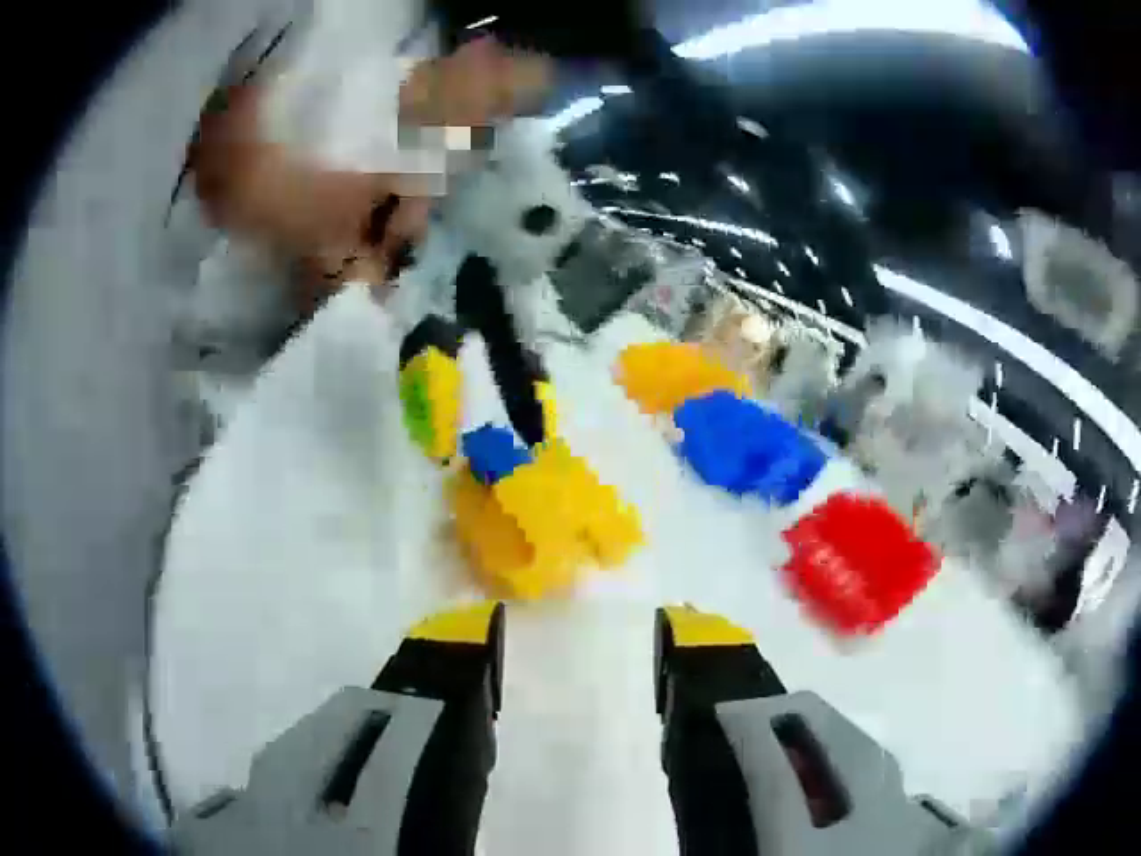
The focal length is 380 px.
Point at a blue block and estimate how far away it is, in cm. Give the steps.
Location: (489, 446)
Edges: (469, 464), (513, 438)
Size in pixels = √((513 − 469)² + (464 − 438)²) = 51 px
Actual size ≈ 2.8 cm
Depth = focal length × actual size / size in pixels = 380 × 2.8 / 51 = 20.9 cm
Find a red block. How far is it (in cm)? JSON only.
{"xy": [858, 566], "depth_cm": 26.8}
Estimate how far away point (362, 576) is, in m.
0.14
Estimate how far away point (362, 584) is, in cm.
13.9
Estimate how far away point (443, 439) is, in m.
0.16
